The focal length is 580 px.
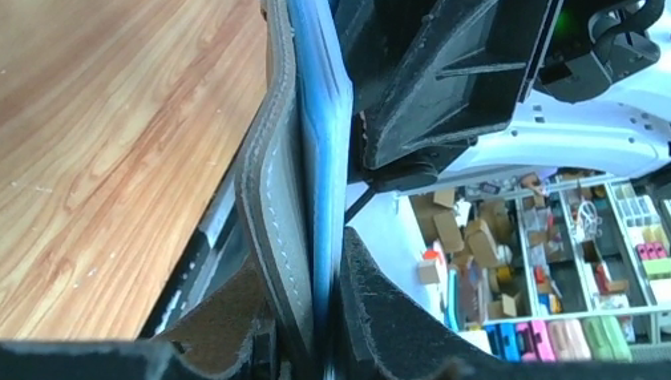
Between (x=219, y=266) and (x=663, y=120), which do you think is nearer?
(x=219, y=266)

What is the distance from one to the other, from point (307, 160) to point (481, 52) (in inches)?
4.66

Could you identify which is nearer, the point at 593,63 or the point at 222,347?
the point at 222,347

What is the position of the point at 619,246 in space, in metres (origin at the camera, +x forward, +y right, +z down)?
(4.658, 2.269, 0.449)

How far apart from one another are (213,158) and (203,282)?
8.6 centimetres

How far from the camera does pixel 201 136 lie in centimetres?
37.9

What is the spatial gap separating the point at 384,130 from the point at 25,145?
0.168 metres

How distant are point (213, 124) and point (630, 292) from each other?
15.300ft

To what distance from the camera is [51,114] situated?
26.0 centimetres

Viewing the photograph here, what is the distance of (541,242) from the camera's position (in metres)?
4.872

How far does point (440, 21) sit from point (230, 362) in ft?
0.419

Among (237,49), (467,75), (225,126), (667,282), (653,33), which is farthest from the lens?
(667,282)

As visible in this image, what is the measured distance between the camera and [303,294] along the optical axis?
0.315 ft

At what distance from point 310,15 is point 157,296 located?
24.2 cm

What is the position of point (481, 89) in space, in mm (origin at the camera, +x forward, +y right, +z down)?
(206, 52, -36)

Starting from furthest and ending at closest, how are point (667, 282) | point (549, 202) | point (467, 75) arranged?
1. point (549, 202)
2. point (667, 282)
3. point (467, 75)

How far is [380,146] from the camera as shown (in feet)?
0.549

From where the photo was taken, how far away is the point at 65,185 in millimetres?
261

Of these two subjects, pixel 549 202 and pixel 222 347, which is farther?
pixel 549 202

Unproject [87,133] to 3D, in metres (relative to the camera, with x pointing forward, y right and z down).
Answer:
(0.279, -0.123, -0.028)

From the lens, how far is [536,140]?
45.0 cm

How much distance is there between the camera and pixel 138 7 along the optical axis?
1.107ft

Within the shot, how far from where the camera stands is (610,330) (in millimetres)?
4198
